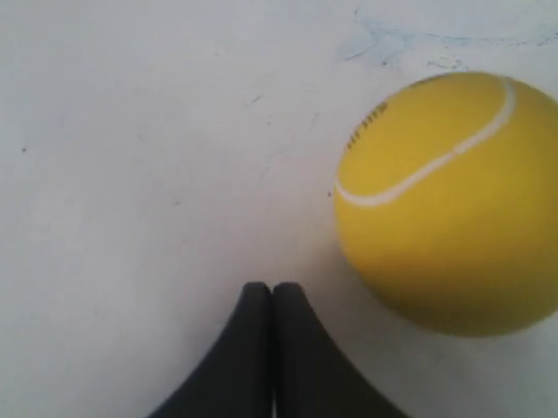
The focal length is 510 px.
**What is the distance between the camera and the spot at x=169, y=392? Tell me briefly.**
About 11.8 centimeters from the camera.

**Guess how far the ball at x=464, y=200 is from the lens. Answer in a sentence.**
The camera is 10.0 centimeters from the ball at x=464, y=200.

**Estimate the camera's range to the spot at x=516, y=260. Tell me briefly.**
About 10.1 centimeters.

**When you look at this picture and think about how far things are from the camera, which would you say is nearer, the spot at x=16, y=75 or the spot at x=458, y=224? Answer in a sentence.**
The spot at x=458, y=224 is closer.

